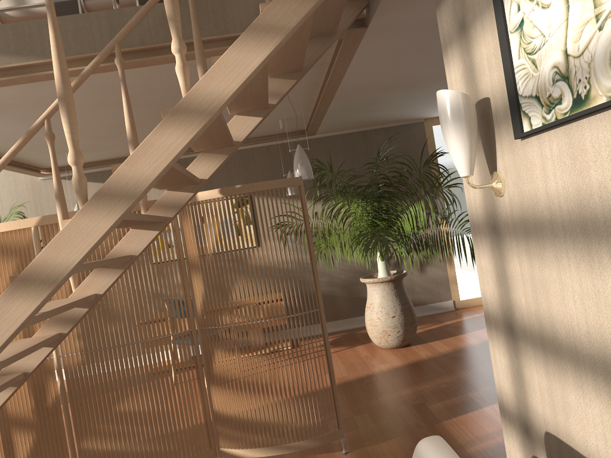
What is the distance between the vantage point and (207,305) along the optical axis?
10.0ft

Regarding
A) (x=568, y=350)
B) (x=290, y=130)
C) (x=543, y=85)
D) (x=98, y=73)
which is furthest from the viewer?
(x=290, y=130)

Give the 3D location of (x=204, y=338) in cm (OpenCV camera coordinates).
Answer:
(-59, 64, 310)

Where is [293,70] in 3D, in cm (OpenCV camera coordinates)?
(-6, -84, 278)

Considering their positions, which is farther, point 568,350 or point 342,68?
point 342,68

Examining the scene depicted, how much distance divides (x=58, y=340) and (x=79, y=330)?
0.57 feet

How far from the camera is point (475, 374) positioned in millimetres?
4102

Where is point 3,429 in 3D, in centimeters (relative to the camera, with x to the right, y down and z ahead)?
(-170, 113, 297)

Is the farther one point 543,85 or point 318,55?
point 318,55

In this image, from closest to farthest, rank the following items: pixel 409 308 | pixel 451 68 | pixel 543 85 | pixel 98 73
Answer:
pixel 543 85 < pixel 451 68 < pixel 98 73 < pixel 409 308

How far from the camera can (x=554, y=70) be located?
4.04 ft

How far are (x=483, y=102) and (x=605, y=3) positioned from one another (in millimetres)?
643

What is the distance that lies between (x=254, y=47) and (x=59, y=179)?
57.7 inches

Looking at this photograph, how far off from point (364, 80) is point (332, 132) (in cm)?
230

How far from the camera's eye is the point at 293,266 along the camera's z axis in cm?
645

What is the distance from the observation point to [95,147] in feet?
17.8

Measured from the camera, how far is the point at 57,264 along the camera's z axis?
1.85 metres

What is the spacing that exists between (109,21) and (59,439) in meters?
2.32

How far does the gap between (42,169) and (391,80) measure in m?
4.16

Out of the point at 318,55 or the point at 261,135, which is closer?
the point at 318,55

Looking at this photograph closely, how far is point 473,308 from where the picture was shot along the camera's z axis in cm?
651

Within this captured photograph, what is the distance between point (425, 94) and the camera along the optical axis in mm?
5073

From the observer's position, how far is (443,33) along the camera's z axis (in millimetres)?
1903
